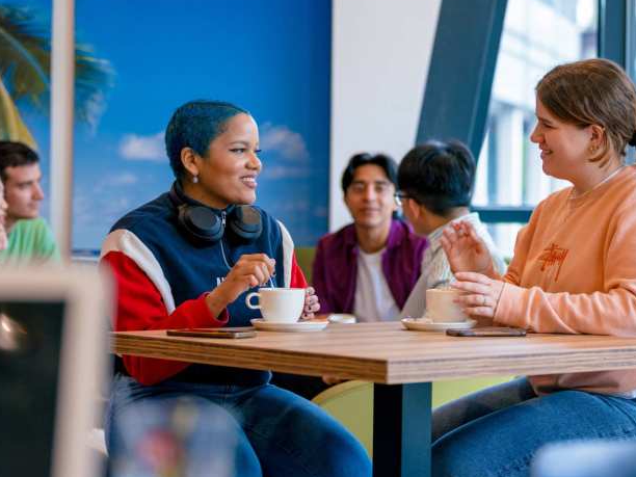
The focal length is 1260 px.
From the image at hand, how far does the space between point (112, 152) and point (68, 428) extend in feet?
17.1

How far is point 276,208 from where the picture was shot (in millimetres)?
5837

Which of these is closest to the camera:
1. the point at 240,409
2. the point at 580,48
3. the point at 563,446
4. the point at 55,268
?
the point at 55,268

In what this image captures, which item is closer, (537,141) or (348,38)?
(537,141)

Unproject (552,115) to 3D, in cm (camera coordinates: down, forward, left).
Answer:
(-24, 242, -45)

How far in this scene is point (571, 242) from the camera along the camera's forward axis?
237 centimetres

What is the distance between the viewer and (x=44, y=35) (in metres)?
5.58

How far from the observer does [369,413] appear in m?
3.12

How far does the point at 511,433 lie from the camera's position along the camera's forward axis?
2.11m

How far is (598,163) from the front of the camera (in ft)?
7.89

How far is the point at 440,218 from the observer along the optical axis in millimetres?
3663

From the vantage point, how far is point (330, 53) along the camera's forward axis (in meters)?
5.82

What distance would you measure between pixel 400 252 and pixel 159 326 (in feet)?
6.84

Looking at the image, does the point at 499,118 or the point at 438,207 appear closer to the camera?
the point at 438,207

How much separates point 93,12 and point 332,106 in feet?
3.77

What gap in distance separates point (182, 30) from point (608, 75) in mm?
3617

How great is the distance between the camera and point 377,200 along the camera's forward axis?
4460 mm

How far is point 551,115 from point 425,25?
133 inches

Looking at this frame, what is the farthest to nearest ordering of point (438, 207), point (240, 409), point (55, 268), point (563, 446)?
1. point (438, 207)
2. point (240, 409)
3. point (563, 446)
4. point (55, 268)

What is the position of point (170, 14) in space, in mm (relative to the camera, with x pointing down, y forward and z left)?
(-1017, 5723, 666)

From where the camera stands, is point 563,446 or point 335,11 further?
point 335,11

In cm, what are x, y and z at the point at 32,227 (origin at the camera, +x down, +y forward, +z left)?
(-5, 506, 114)

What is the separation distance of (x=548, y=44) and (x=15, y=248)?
8.36 feet
